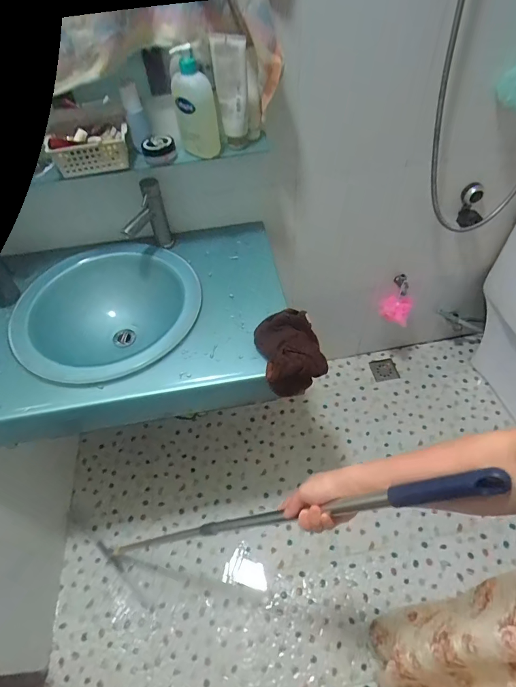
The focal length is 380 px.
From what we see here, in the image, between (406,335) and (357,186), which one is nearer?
(357,186)

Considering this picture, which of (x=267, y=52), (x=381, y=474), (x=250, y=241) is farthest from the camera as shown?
(x=250, y=241)

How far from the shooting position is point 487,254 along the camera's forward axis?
1.404 meters

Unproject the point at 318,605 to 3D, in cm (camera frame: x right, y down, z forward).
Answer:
(18.2, 78.3, 113.4)

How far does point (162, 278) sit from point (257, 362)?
34.8 cm

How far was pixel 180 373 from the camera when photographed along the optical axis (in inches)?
30.55

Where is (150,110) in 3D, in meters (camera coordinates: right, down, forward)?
(-0.212, -0.458, 0.747)

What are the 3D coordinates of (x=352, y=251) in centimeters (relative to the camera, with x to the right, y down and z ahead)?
(33.2, -32.5, 133.9)

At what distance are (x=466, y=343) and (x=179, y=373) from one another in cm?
146.2

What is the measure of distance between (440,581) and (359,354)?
2.895 feet

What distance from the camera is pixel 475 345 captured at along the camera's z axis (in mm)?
1717

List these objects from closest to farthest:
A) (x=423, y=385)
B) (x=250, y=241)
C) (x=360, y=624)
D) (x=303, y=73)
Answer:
(x=303, y=73) → (x=250, y=241) → (x=360, y=624) → (x=423, y=385)

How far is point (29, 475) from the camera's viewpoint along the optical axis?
128.9 cm

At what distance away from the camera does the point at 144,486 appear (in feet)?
4.470

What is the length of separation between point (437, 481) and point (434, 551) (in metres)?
0.988

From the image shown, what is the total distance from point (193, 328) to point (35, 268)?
1.486 feet

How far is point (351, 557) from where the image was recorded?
1.218 m

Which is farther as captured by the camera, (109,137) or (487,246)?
(487,246)

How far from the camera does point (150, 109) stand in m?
0.745

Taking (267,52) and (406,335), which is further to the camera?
(406,335)

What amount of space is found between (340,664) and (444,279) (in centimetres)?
129.2

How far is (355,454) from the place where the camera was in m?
1.441

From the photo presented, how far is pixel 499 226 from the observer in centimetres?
131.1
